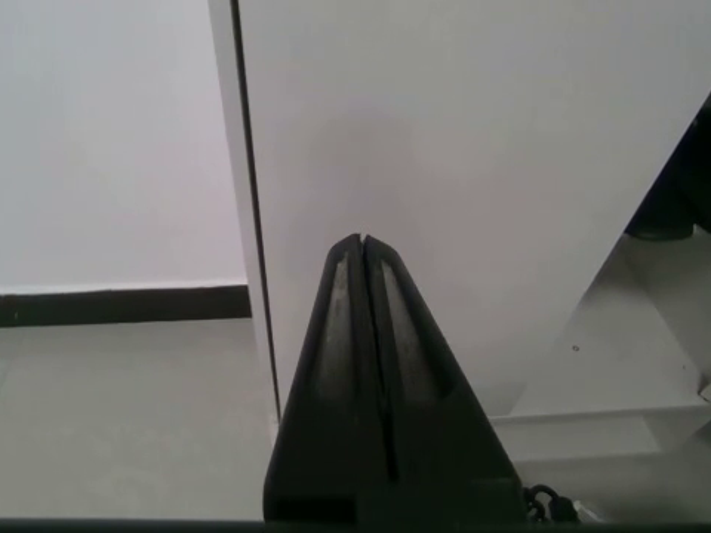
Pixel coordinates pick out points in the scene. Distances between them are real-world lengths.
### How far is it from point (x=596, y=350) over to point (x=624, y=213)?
14.6 in

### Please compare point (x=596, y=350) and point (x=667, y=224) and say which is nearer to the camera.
Point (x=667, y=224)

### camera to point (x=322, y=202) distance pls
11.3 in

